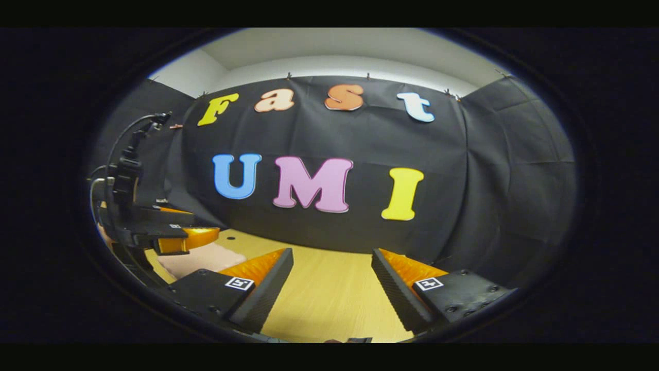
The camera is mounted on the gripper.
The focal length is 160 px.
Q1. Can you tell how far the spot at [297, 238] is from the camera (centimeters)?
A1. 81cm

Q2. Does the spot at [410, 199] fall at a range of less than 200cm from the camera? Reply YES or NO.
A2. YES

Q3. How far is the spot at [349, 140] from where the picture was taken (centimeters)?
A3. 64cm

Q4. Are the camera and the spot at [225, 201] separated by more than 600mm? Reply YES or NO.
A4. YES

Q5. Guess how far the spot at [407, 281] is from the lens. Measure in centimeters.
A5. 8cm

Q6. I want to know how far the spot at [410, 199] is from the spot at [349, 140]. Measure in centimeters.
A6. 42cm

